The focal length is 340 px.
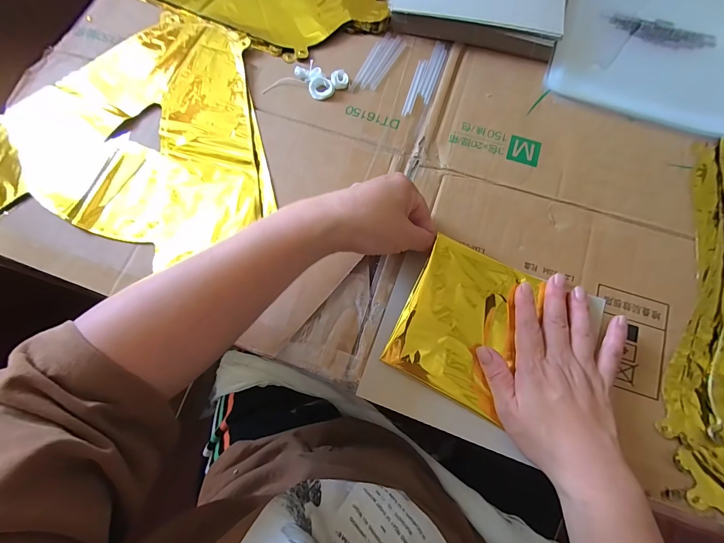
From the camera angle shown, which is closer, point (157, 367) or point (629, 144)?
point (157, 367)

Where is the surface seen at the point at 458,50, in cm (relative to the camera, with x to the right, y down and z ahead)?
(11.9, -27.2, 41.5)

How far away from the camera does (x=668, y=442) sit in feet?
0.949

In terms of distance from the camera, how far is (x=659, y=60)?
1.325 feet

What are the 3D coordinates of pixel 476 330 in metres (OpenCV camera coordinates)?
(0.106, 0.055, 0.312)

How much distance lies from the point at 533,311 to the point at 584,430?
0.324 ft

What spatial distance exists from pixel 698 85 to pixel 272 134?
1.618 ft

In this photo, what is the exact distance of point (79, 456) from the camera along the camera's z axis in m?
0.170

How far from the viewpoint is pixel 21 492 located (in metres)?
0.148

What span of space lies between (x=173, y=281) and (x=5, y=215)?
321 mm

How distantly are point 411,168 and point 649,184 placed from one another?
24.9cm

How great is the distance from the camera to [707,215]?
34.4cm

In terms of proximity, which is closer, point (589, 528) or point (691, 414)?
point (589, 528)

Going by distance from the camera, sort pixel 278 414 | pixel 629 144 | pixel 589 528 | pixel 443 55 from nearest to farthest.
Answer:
pixel 589 528
pixel 629 144
pixel 443 55
pixel 278 414

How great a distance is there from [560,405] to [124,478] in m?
0.298

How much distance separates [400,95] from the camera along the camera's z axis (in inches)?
15.60

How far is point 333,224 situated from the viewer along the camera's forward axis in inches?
9.54

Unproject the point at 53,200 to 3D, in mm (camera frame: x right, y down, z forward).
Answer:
(-333, -76, 364)

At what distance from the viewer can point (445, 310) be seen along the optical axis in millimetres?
309

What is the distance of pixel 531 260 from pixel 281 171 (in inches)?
10.99

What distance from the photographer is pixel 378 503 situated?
0.327m

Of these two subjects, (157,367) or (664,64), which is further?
(664,64)

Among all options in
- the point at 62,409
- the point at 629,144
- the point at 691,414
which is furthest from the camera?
the point at 629,144
